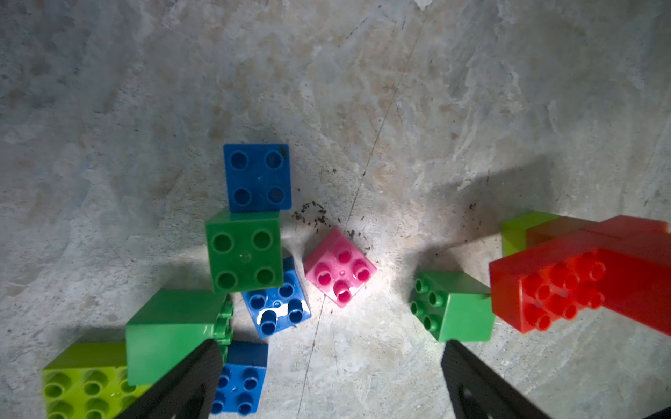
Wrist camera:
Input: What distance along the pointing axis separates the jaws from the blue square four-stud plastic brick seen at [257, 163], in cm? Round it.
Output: The blue square four-stud plastic brick seen at [257, 163] is 6 cm ahead.
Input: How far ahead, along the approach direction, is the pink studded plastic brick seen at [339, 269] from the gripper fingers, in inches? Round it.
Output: It's 2 in.
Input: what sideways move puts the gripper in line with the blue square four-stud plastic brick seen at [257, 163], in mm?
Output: 38 mm to the left, roughly.
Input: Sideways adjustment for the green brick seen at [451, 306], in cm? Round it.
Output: That's 7 cm to the right.
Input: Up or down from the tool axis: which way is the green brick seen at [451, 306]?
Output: To aim directly at the green brick seen at [451, 306], the end effector must shift, in its own frame, down.
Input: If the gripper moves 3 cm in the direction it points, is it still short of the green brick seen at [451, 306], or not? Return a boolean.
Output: True
